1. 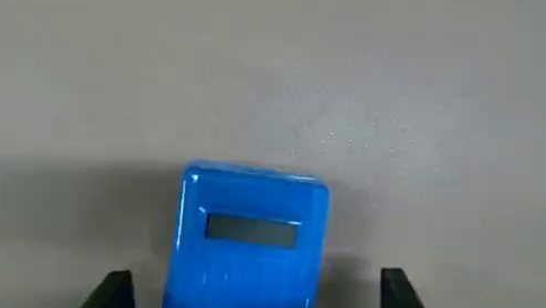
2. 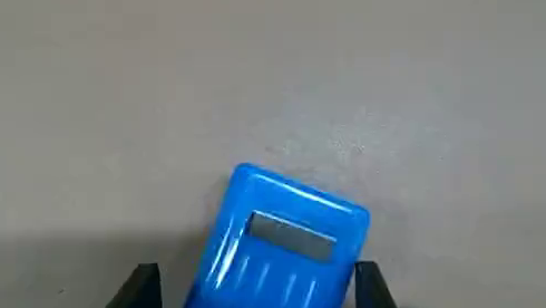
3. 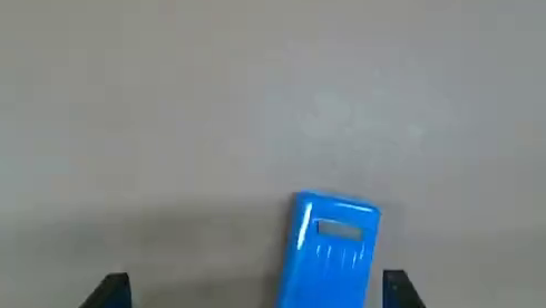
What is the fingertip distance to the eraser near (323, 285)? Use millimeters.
128
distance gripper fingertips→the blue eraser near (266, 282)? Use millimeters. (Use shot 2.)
12
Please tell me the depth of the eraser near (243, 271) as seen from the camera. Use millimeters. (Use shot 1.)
145
